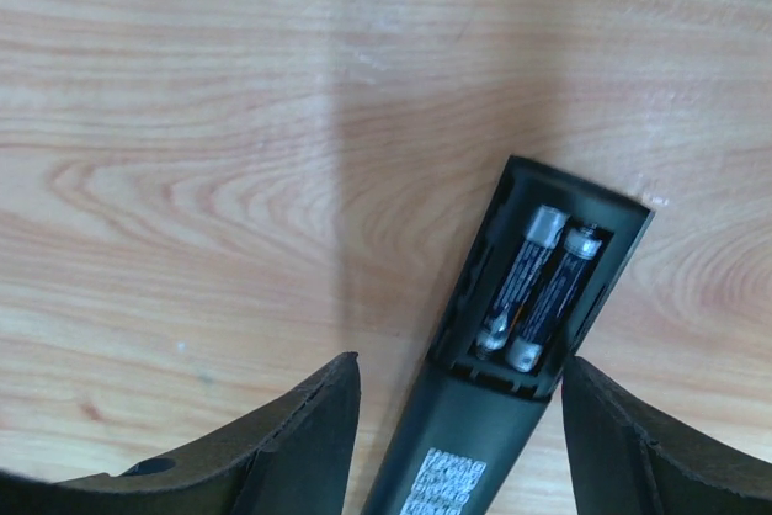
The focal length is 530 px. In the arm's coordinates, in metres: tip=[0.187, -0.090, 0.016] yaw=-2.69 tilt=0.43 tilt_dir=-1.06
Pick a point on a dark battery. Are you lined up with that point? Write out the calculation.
Dark battery: pixel (533, 332)
Going straight down, the gripper lands at: (459, 362)
Offset right in the image ≈ 0.020 m
Offset up in the image ≈ 0.010 m
Image right, in the arm's axes = (cos(yaw), sin(yaw)) = (cos(-2.69), sin(-2.69)) = (-0.900, -0.436)
Image up, in the arm's axes = (-sin(yaw), cos(yaw)) = (0.436, -0.900)
Move = offset right * image right + offset up * image up = 0.020 * (-0.900, -0.436) + 0.010 * (0.436, -0.900) = (-0.014, -0.018) m
Goal = tip + move = (0.187, -0.090) + (-0.014, -0.018) = (0.173, -0.108) m
Distance to move = sqrt((-0.014)^2 + (-0.018)^2) = 0.023 m
Lined up (within 0.02 m)? 0.023 >= 0.02, so no
